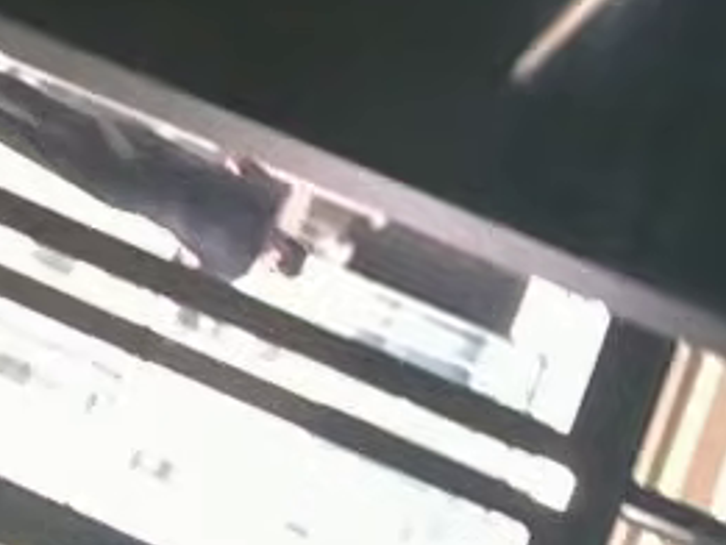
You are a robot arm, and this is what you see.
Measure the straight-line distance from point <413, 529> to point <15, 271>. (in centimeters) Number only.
100.0

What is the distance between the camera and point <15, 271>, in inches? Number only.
99.1

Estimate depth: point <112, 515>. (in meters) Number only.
2.429

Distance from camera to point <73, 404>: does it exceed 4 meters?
No.

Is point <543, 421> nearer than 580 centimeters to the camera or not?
Yes.

